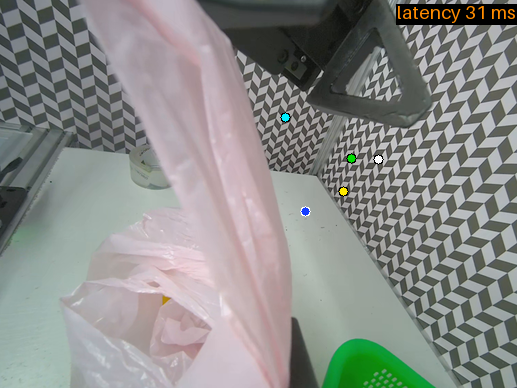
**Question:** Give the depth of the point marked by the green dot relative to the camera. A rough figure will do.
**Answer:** Approx. 28 in

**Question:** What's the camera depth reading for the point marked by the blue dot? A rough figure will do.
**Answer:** Approx. 26 in

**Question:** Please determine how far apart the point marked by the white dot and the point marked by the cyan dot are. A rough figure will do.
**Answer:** Approx. 12 in

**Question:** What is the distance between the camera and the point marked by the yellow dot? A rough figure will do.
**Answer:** Approx. 29 in

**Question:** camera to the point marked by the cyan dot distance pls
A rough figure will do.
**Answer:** Approx. 28 in

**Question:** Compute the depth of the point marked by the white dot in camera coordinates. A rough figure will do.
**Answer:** Approx. 24 in

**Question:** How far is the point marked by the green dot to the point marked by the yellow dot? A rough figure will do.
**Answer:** Approx. 4 in

